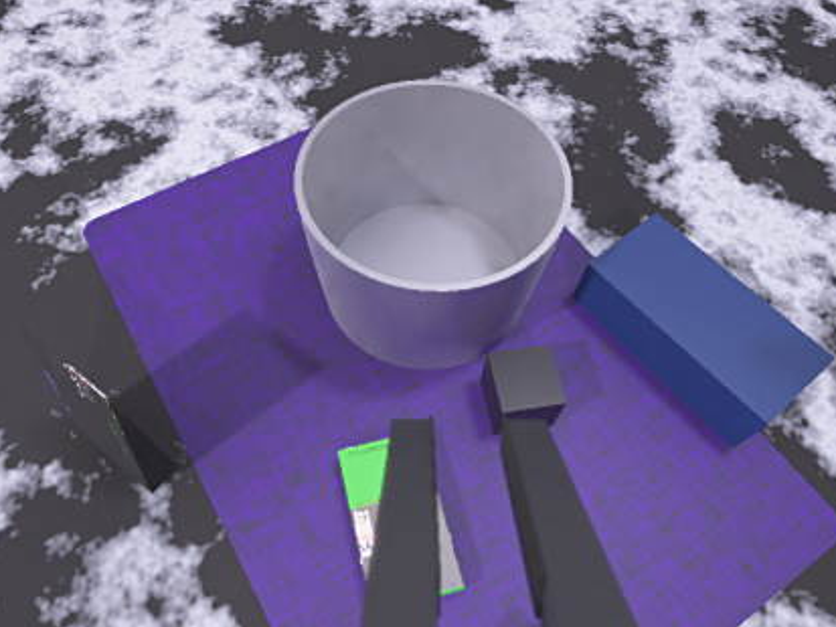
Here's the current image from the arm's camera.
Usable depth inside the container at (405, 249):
9.0 centimeters
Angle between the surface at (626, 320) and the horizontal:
90°
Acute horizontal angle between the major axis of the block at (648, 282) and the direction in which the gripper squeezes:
51°
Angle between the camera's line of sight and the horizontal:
60°
